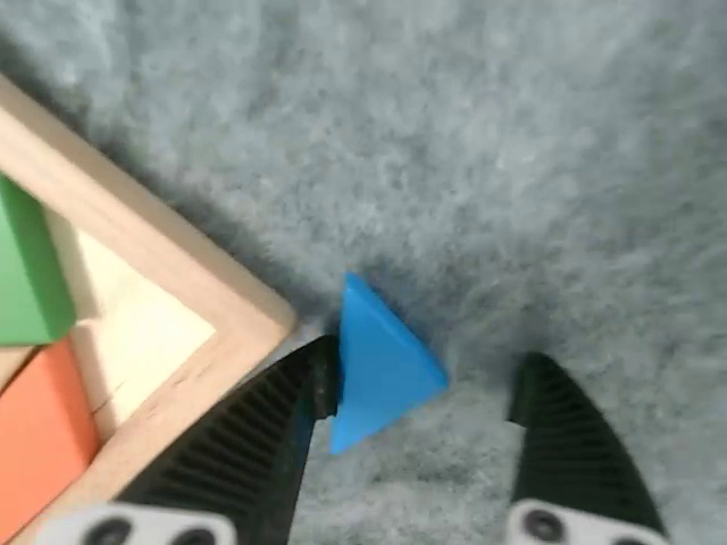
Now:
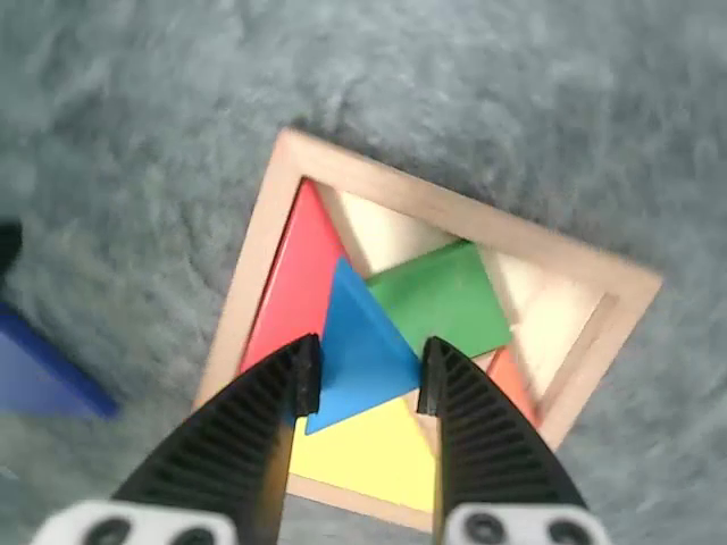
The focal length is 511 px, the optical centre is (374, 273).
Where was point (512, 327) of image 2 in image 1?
[85, 321]
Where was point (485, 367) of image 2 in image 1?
[19, 361]
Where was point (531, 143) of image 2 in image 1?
[141, 46]
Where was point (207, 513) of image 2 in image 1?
on the gripper
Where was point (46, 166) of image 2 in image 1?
out of view
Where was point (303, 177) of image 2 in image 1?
out of view
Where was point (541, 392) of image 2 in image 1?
[121, 416]
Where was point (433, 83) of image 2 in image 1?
out of view
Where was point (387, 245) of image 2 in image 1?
out of view
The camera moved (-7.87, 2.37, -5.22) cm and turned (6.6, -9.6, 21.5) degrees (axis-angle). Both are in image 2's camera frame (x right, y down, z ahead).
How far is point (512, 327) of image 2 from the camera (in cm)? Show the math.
Match in image 1: (85, 321)
Lens distortion: small
Without the rotation = (85, 321) rotated by (-6.6, 9.6, -21.5) degrees = (227, 458)
Disparity in x = 227 − 512 = -285 px
Pixels from centre = 227 − 374 = -147 px
Depth = (focal length × move right − pixels from centre × move ahead) / disparity = (511 × (-7.87) − (-147) × (-5.22)) / (-285) = (-4021.57 − 767.34) / (-285) = -4788.91 / (-285) = 16.8 cm
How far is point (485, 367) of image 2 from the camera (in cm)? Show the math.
Match in image 1: (19, 361)
Lens distortion: small
Without the rotation = (19, 361) rotated by (-6.6, 9.6, -21.5) degrees = (184, 515)
Disparity in x = 184 − 485 = -301 px
Pixels from centre = 184 − 374 = -190 px
Depth = (focal length × move right − pixels from centre × move ahead) / disparity = (511 × (-7.87) − (-190) × (-5.22)) / (-301) = (-4021.57 − 991.8) / (-301) = -5013.37 / (-301) = 16.7 cm
